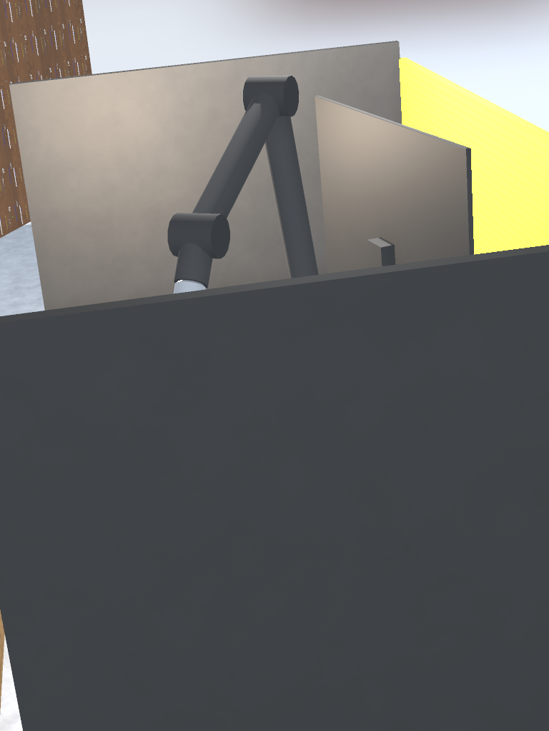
What's the distance to point (322, 714) from the camera position?
1: 8.2 ft
2: 4.5 ft

2

need distance point (214, 268) to point (287, 420)
1: 5.7 ft
2: 3.2 ft

1

the camera and point (315, 200) less than 5.5 ft apart?
1: No
2: Yes

1

Distance from point (272, 104) to point (315, 200)?
1: 3.4 ft
2: 1.8 ft

1

Say the depth of point (214, 268).
1: 4.9 ft
2: 9.7 ft

2

